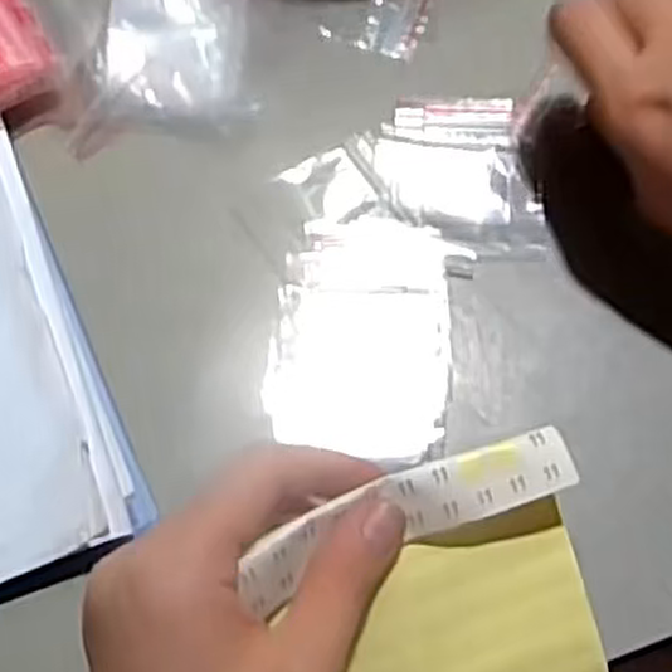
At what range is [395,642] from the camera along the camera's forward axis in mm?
324

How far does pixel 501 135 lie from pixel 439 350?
0.323 ft

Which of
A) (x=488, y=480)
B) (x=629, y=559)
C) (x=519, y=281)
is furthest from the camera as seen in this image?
(x=519, y=281)

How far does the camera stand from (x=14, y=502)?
350mm

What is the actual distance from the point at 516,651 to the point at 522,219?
169 mm

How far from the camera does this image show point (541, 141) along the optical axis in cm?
41.8

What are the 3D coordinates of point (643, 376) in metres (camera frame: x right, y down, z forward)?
(0.117, 0.016, 0.379)

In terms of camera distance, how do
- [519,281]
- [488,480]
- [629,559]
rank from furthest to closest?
1. [519,281]
2. [629,559]
3. [488,480]

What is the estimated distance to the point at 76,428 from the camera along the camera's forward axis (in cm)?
36.0

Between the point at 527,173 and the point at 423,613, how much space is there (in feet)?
0.615

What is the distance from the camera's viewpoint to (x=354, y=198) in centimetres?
40.8

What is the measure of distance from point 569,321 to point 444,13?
0.150 metres

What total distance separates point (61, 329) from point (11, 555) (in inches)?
3.43

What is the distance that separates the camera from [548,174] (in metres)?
0.416

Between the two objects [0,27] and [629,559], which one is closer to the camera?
[629,559]

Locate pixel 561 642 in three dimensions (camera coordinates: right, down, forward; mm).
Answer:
(78, 106, 337)

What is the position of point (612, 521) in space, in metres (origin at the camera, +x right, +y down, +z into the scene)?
(0.102, 0.069, 0.364)

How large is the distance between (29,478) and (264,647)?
12.2 cm

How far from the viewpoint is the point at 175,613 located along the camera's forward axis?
0.271 metres

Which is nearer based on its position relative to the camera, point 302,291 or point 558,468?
point 558,468

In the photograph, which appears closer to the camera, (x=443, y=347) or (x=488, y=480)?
(x=488, y=480)

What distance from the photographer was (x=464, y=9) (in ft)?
1.455

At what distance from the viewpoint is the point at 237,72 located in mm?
423
